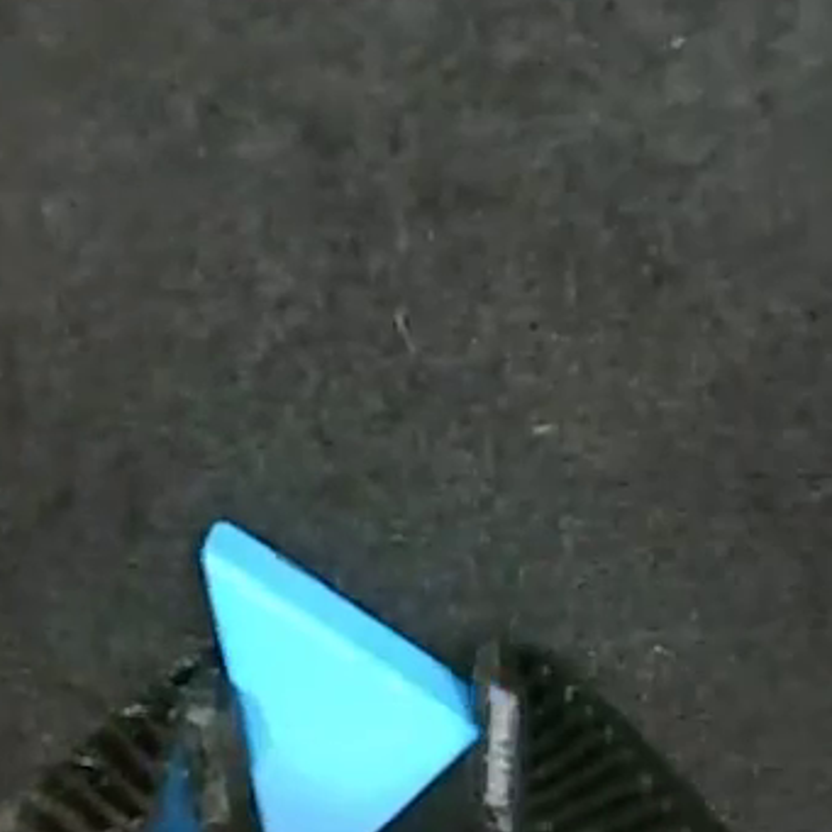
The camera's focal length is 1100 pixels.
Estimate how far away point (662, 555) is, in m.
0.123
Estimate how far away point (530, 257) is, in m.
0.108
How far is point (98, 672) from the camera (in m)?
0.130
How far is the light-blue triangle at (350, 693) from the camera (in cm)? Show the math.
Actual size ≈ 2.5 cm
Endpoints: (241, 719), (450, 671)
Size in pixels = √((450 - 241)² + (719 - 671)²) = 214 px
Depth = focal length × actual size / size in pixels = 1100 × 2.5 / 214 = 12.9 cm
